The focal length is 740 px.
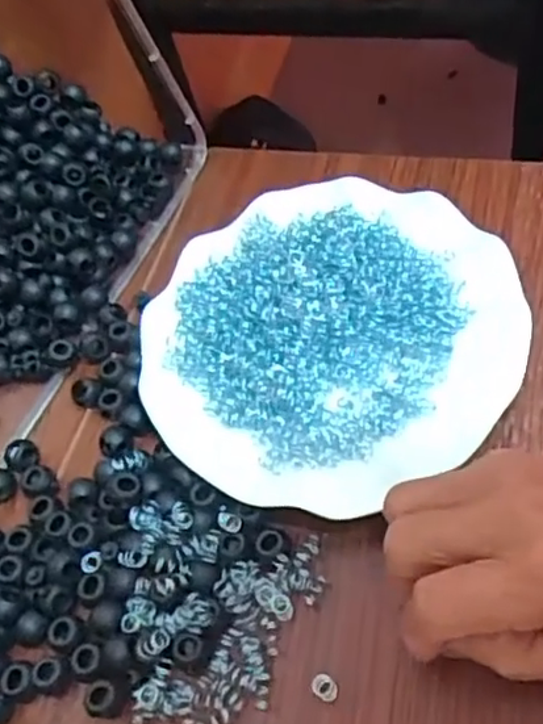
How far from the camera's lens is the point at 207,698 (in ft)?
0.971

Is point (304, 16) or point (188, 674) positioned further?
point (304, 16)

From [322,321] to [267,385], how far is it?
41 millimetres

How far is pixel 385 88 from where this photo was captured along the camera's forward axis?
1.298m

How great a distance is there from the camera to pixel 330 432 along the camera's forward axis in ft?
1.098

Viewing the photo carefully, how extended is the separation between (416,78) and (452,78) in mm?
70

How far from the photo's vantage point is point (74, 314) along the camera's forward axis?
410 mm

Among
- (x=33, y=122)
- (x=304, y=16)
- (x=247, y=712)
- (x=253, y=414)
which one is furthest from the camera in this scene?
(x=304, y=16)

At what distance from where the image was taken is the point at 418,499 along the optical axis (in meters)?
0.269

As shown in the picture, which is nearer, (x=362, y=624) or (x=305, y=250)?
(x=362, y=624)

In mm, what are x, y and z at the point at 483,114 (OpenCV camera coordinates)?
(414, -482, 1389)

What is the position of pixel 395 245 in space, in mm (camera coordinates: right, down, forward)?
(64, -60, 373)

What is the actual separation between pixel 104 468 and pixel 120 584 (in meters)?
0.055

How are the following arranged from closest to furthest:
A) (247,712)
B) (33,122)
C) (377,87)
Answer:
1. (247,712)
2. (33,122)
3. (377,87)

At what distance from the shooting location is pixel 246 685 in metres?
0.295

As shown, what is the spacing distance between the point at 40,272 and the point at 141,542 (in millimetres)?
174

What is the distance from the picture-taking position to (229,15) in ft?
2.061

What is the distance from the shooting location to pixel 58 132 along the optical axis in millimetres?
450

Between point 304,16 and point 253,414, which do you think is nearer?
point 253,414

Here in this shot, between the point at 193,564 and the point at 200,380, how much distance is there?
3.41 inches

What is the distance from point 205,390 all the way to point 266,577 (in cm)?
9.3

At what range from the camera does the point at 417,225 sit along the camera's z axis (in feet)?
1.247

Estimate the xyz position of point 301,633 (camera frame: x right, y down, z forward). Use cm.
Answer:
(1.3, 11.1, 30.5)
